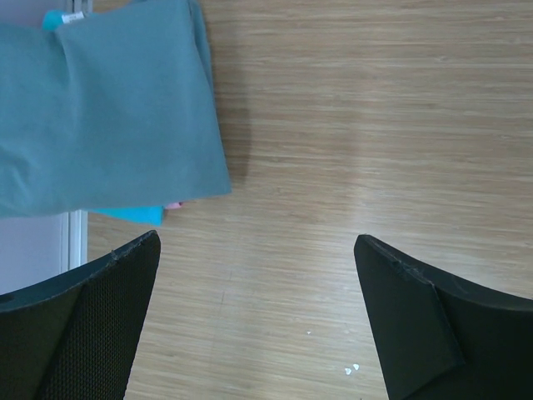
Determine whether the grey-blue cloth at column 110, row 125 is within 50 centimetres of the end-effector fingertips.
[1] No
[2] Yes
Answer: 2
